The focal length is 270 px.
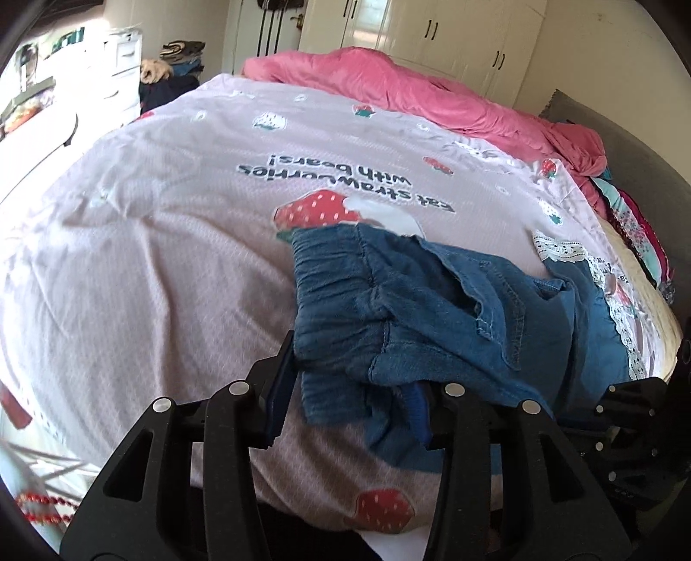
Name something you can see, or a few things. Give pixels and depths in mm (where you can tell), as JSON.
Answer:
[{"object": "pale strawberry-print bed cover", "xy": [172, 215], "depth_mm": 200}, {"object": "grey headboard", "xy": [626, 143]}, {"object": "pink blanket", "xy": [410, 99], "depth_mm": 682}]

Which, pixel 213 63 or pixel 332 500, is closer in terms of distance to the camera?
pixel 332 500

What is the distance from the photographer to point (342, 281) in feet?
0.409

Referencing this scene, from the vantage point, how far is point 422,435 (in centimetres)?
6.7

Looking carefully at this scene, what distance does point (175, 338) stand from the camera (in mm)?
137

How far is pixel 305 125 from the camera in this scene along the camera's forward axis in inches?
15.71

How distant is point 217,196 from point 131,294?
0.443 ft

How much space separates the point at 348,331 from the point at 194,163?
0.932 ft

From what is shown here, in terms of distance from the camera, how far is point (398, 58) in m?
1.952

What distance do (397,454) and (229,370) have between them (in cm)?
10.5

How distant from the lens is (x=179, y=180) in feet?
0.776

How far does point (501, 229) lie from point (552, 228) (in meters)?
0.202

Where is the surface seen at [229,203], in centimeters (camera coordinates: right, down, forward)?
(-11.1, -6.8, 23.3)

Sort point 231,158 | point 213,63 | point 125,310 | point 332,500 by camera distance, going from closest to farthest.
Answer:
point 332,500
point 125,310
point 231,158
point 213,63

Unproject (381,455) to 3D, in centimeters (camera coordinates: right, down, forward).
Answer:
(2.0, 10.0, 12.2)

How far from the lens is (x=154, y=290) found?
14.8 centimetres

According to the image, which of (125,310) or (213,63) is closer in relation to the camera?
(125,310)

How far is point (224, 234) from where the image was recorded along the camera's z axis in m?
0.194
